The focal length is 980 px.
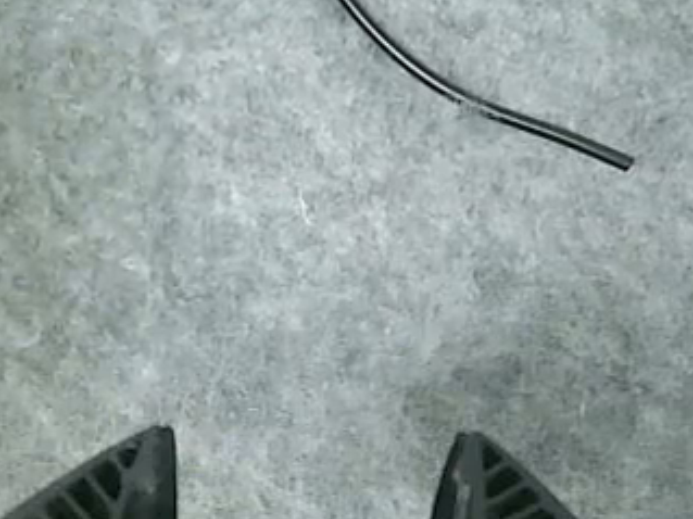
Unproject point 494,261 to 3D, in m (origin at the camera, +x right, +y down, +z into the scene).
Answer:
(0.033, 0.001, 0.223)

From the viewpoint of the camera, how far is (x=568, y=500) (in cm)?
21.6

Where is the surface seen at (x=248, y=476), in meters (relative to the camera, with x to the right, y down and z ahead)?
(-0.021, 0.047, 0.210)

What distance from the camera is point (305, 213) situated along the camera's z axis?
22.0 cm

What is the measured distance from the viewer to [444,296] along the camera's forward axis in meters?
0.22

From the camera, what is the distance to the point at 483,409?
0.712 ft

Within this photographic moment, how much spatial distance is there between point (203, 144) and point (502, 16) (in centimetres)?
7.5

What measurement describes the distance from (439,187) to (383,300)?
0.03 m

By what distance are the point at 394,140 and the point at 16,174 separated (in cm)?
8.6

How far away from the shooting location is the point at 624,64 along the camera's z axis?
234 mm

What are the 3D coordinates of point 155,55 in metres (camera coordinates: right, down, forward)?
(-0.044, -0.047, 0.223)

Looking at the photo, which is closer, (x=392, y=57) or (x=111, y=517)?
(x=111, y=517)

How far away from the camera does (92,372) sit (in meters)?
0.21

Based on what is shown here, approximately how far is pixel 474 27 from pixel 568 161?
3.8 cm

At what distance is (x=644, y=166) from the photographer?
23.0 centimetres

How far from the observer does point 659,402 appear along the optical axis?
22.1 centimetres

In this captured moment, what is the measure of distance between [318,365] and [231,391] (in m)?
0.02

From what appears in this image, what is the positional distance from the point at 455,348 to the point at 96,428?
0.08 metres

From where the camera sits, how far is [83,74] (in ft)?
0.72

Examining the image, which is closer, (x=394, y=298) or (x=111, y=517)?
(x=111, y=517)

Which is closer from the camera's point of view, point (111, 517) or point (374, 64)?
point (111, 517)
